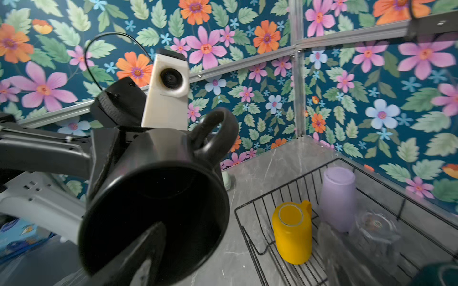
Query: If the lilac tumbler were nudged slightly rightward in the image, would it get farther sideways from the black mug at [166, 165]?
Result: Yes
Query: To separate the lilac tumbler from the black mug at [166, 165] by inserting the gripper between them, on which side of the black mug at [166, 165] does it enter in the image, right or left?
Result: Right
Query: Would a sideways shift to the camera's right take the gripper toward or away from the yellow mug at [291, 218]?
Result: Toward
